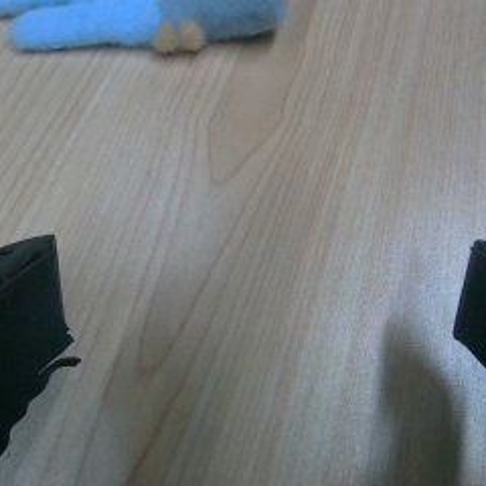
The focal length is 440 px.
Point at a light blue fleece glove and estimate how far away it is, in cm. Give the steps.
Location: (175, 25)
Endpoints: (13, 26), (278, 26)
Apparent span = 278 - 13 = 265 px
Real span ~ 10.1 cm
Distance = focal length * real span / apparent span = 440 * 10.1 / 265 = 16.8 cm
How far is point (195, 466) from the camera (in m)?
0.10
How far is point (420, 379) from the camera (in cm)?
10.4
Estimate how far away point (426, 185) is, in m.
0.13
